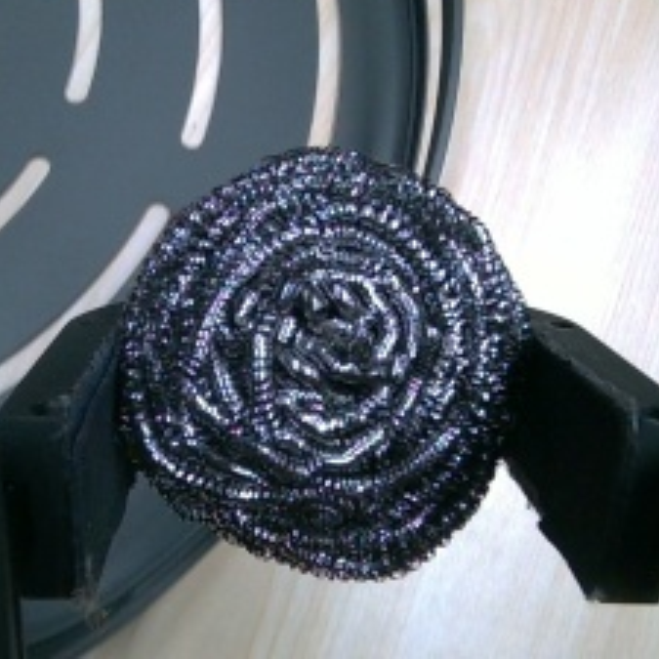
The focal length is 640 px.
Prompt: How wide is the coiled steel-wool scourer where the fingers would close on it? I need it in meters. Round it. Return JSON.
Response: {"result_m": 0.05}

